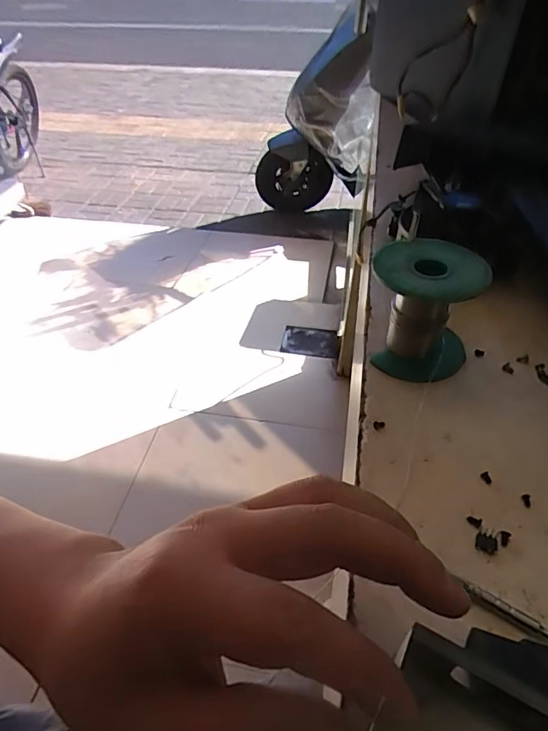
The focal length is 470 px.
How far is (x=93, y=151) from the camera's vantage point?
229.8 cm

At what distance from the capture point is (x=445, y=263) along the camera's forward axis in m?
0.29

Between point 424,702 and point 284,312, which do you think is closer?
point 424,702

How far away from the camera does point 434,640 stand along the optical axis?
0.16 meters

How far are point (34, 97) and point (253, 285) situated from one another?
4.276ft

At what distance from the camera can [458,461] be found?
10.19 inches

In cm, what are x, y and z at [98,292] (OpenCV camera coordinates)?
(-58.4, -24.1, 155.4)

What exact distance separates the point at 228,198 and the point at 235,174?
1.183 feet

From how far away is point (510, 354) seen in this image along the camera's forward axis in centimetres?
31.7

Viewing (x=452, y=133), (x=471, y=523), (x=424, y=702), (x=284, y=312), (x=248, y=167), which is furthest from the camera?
(x=248, y=167)

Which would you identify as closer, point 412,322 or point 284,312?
point 412,322

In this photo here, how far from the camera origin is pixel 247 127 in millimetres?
2628

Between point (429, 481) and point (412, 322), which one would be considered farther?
point (412, 322)

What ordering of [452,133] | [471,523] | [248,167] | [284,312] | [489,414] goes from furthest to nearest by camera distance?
[248,167] → [284,312] → [452,133] → [489,414] → [471,523]

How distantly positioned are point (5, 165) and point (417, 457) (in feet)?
7.47

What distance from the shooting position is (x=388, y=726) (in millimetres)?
169

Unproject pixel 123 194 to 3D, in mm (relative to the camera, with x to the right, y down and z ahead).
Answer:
(-693, -785, 2147)

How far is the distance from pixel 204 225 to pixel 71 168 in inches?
29.08

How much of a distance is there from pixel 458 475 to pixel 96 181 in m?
2.33

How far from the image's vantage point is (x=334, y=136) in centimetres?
163.5

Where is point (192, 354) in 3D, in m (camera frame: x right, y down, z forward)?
(-0.260, -0.036, 1.489)

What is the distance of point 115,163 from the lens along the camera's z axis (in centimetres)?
225.8

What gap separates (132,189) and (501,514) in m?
2.26
